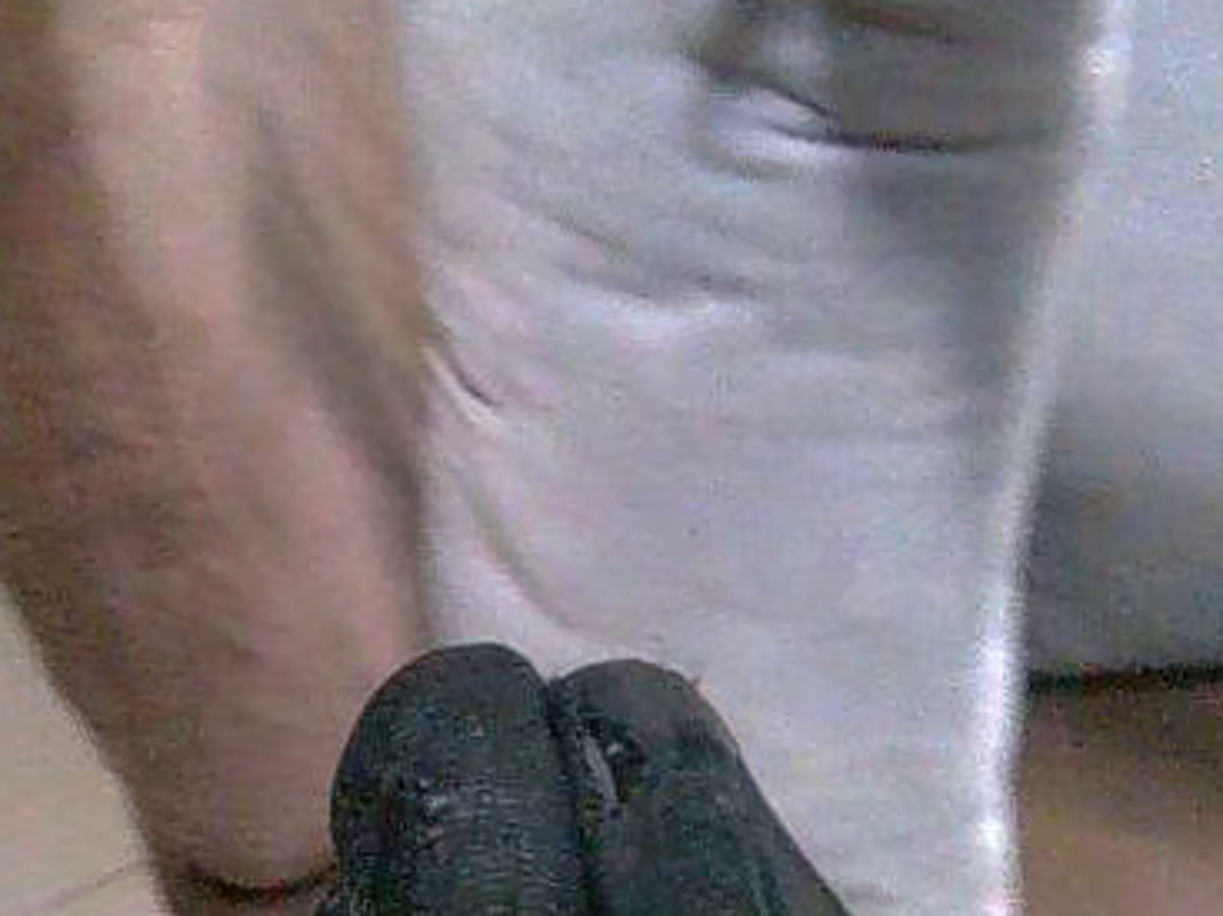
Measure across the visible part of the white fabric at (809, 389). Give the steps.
Real span: about 18.2 cm
Edge pixels: (434, 368), (1040, 402)
Span in pixels = sqrt((1040 - 434)^2 + (402 - 368)^2) = 607 px
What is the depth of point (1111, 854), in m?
0.486
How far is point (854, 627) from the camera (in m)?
0.412
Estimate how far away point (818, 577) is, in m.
0.404
